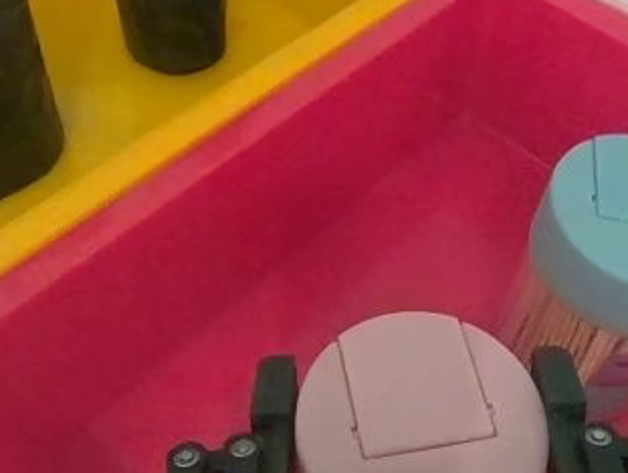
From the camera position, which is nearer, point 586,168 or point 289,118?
point 586,168

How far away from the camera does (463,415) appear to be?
14.8 centimetres

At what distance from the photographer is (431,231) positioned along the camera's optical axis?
0.900 feet

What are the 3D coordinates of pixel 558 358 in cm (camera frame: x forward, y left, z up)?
(15.6, -4.9, -2.4)

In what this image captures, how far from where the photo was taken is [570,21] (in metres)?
0.25

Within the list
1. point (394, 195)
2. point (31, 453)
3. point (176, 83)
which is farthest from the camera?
point (176, 83)

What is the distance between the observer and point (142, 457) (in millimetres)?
227

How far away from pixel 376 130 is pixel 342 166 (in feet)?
0.06

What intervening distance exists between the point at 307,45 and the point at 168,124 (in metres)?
0.05

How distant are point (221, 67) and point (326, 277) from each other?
109 mm

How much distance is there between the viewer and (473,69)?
11.30 inches

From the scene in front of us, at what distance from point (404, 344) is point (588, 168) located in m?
0.07

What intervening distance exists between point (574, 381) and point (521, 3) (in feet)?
0.51

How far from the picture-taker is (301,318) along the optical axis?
10.00 inches

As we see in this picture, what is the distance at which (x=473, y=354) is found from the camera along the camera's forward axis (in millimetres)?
156

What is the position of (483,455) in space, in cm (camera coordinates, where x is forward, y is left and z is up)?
(14.4, -3.1, -4.0)

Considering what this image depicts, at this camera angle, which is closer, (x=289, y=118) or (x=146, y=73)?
(x=289, y=118)

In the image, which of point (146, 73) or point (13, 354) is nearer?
point (13, 354)

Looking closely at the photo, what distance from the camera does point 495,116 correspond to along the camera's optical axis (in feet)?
0.97

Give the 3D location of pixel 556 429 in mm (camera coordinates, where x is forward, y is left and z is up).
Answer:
(146, -45, -36)

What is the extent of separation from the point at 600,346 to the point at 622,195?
3.7 centimetres

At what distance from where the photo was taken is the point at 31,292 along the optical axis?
0.18m

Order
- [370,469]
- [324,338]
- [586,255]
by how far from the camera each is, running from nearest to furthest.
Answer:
[370,469] < [586,255] < [324,338]
